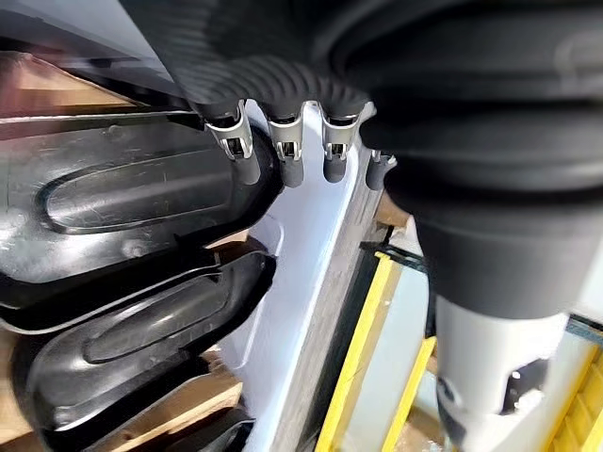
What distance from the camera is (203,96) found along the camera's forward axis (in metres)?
0.091

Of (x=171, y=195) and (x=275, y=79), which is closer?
(x=275, y=79)

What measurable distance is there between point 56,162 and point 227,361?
347 millimetres

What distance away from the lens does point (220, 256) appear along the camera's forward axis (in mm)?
338

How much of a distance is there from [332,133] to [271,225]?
29.0cm

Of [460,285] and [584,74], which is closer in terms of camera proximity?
[584,74]

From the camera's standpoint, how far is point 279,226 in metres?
0.428

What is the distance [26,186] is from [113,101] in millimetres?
83

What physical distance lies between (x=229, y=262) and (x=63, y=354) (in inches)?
6.44

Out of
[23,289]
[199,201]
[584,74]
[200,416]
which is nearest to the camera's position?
[584,74]

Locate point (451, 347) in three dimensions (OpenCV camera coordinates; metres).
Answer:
(0.033, 0.024, 0.068)

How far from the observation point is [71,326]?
0.215 meters

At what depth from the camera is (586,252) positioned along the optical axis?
1.92 inches

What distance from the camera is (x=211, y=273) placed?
29.8 centimetres

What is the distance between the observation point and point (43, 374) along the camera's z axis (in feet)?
0.738

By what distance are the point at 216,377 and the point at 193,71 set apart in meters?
0.388

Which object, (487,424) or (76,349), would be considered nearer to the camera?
(487,424)

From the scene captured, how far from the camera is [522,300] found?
54 mm

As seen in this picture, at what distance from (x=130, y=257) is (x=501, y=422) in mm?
276

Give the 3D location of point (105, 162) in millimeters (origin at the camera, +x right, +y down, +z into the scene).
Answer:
(-153, -61, 223)

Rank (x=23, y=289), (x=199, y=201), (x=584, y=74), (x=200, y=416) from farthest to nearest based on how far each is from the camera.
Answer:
(x=200, y=416), (x=199, y=201), (x=23, y=289), (x=584, y=74)

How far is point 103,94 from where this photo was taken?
0.693 ft

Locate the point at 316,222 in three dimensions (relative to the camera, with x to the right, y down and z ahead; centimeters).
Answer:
(1.1, -2.9, 41.7)
